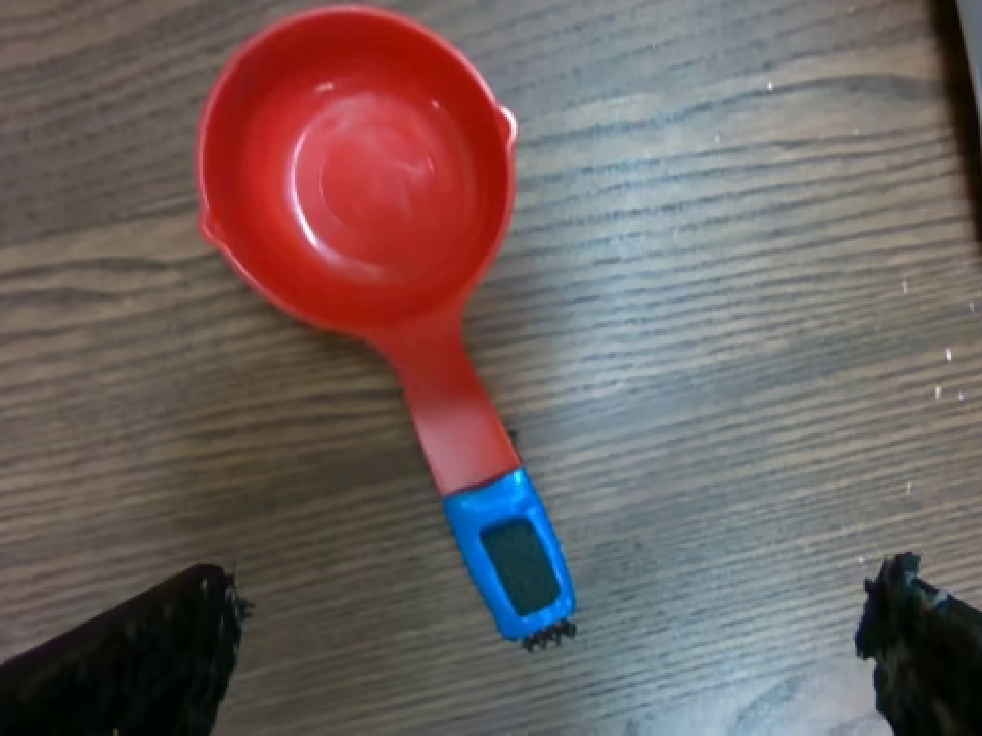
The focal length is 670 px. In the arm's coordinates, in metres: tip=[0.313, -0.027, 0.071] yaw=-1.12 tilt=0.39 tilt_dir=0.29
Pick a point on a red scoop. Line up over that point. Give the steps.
Red scoop: pixel (361, 174)
Where the gripper would land: (540, 492)
Error right in the image ≈ -0.043 m
Error up in the image ≈ 0.075 m
Image right, in the arm's axes = (cos(yaw), sin(yaw)) = (cos(-1.12), sin(-1.12)) = (0.436, -0.900)
Image up, in the arm's axes = (-sin(yaw), cos(yaw)) = (0.900, 0.436)
Move = error right × image right + error up × image up = -0.043 × (0.436, -0.900) + 0.075 × (0.900, 0.436) = (0.049, 0.071) m
Target = tip + move = (0.313, -0.027) + (0.049, 0.071) = (0.362, 0.044) m
Distance to move = √(0.049² + 0.071²) = 0.086 m
Already lined up (within 0.02 m)? 0.086 ≥ 0.02, so no
